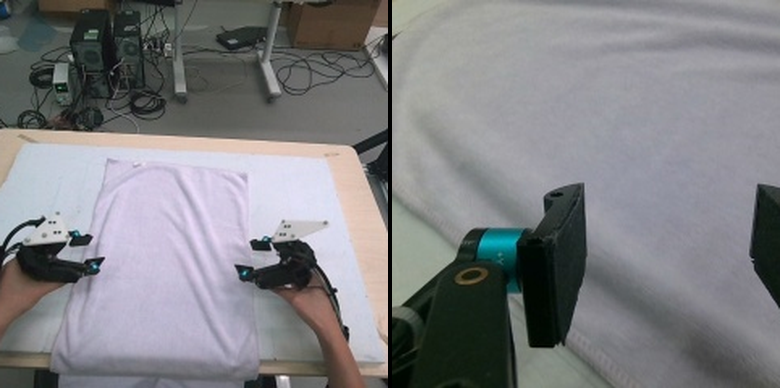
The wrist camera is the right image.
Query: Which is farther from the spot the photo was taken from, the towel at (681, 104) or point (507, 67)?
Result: Point (507, 67).
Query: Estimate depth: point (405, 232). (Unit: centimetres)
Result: 19.0 centimetres.
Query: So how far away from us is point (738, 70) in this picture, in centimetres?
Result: 22.6 centimetres.
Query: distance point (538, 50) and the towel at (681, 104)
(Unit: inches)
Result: 4.7 inches.
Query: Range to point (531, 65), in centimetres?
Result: 25.8 centimetres.
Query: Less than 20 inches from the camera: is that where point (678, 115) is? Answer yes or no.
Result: Yes.
